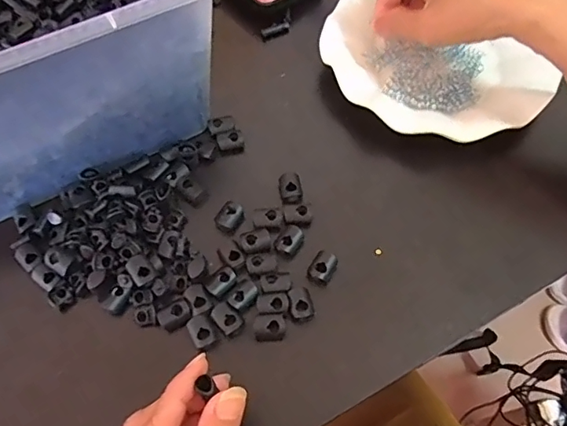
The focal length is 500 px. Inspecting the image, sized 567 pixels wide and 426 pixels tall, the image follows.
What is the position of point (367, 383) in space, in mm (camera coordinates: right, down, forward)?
(53, 107, 314)

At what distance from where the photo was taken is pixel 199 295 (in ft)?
1.05

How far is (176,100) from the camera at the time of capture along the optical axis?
339mm

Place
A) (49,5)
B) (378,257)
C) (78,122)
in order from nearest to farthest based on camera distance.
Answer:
(78,122) → (378,257) → (49,5)

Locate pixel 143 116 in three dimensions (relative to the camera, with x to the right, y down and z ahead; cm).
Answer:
(-9.4, -6.5, 33.6)

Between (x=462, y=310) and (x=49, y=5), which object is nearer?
(x=462, y=310)

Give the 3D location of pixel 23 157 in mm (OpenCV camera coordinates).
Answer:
(-164, -35, 314)

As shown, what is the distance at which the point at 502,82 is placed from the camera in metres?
0.40

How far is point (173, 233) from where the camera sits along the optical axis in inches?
13.54

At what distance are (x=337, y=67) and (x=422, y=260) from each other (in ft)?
0.54

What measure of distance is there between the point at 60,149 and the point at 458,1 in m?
0.28

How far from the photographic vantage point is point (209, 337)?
0.31m

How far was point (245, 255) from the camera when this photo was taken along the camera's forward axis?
336 mm

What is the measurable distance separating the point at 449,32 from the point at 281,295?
8.42 inches

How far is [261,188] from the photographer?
37.3 cm

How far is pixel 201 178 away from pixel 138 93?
0.08m

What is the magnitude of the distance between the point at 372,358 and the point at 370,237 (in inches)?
3.20

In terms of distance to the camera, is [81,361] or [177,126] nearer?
[81,361]

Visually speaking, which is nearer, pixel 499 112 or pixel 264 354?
pixel 264 354

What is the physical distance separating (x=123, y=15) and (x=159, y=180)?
13.2 cm

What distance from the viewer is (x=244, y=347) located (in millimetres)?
319

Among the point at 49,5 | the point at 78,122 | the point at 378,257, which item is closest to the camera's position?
the point at 78,122

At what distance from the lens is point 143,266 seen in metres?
0.32
